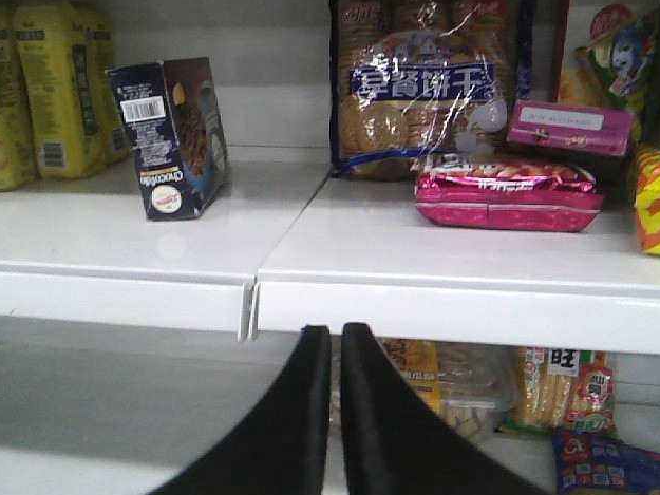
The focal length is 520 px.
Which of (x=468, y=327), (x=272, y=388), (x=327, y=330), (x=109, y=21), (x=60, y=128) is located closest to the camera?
(x=272, y=388)

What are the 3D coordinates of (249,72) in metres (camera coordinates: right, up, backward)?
(-0.095, 0.208, -0.616)

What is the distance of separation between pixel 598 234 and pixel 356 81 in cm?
27.2

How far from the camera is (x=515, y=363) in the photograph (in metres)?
0.613

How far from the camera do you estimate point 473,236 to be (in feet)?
1.189

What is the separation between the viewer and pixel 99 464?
59.2 cm

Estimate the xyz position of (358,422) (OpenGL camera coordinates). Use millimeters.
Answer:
(5, -29, -88)

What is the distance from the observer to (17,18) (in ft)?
1.681

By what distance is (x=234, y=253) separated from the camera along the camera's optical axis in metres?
0.360

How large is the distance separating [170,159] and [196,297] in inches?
5.33

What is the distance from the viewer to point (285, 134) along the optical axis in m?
0.638

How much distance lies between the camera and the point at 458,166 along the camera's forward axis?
0.379 metres

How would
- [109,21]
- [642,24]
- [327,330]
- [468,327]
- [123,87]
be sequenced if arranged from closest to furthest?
1. [327,330]
2. [468,327]
3. [123,87]
4. [642,24]
5. [109,21]

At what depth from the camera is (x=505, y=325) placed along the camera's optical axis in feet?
0.935

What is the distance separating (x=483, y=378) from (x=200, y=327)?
36.5 centimetres

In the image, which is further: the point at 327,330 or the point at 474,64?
the point at 474,64

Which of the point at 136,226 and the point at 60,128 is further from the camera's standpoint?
the point at 60,128

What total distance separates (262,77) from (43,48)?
226mm

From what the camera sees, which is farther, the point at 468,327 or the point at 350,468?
the point at 468,327

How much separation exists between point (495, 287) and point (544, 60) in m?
0.357

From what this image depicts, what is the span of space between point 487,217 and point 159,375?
0.553 meters

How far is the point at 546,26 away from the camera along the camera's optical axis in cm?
53.0

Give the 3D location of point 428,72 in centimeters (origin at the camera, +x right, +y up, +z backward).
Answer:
(9.5, 17.0, -50.1)
